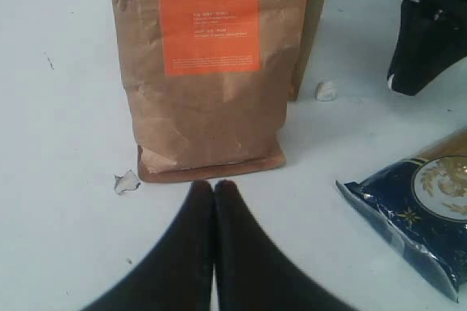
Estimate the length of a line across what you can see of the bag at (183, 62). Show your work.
Real span ~ 11.7 cm
Edge pixels: (121, 69), (297, 50)
Span in the image = sqrt((297 - 121)**2 + (69 - 50)**2) = 177 px
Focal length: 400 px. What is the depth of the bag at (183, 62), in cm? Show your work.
Distance from the camera = focal length * real span / span in the image = 400 * 11.7 / 177 = 26.4 cm
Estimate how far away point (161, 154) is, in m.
0.300
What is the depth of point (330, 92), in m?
0.395
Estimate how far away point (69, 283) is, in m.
0.257
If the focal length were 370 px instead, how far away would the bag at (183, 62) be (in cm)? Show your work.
Distance from the camera = focal length * real span / span in the image = 370 * 11.7 / 177 = 24.5 cm
